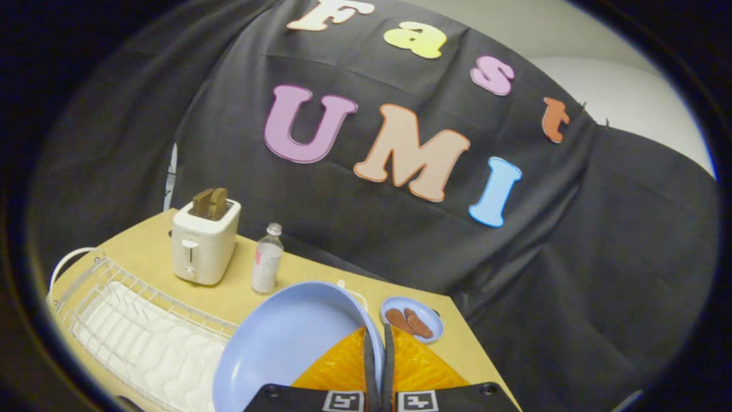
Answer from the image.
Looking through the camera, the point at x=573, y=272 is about 0.638 m away.
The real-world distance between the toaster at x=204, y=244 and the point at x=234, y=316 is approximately 0.182 m.
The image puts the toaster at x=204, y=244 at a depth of 0.395 m.
